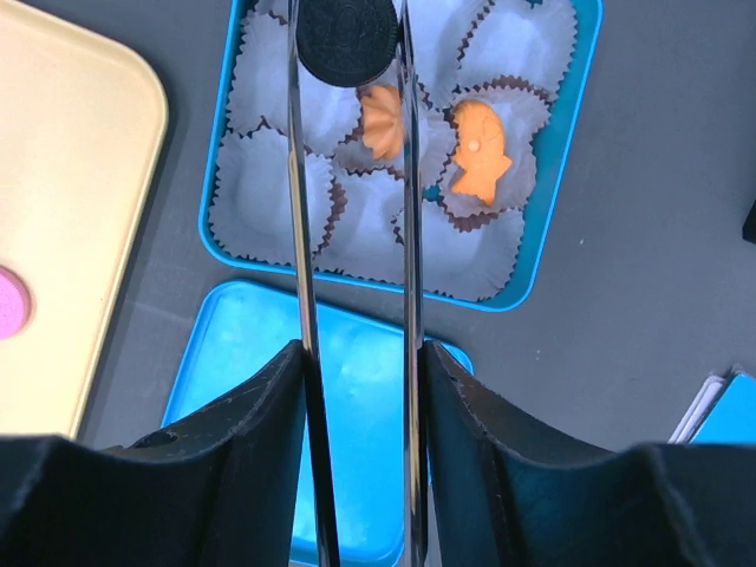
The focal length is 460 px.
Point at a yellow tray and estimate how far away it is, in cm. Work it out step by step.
Location: (83, 100)
Edges: (83, 30), (83, 408)
Size in pixels = 408 − 30 = 378 px
Real size ≈ 21.9 cm
Distance from the camera = focal length × real size ÷ size in pixels = 460 × 21.9 ÷ 378 = 26.7 cm
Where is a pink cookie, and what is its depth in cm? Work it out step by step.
Location: (14, 295)
Edges: (15, 275), (15, 333)
Size in pixels = 333 − 275 = 58 px
Real size ≈ 3.4 cm
Distance from the camera = focal length × real size ÷ size in pixels = 460 × 3.4 ÷ 58 = 27.0 cm
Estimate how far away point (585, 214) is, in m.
0.32
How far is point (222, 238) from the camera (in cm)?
26.4
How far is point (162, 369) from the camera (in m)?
0.30
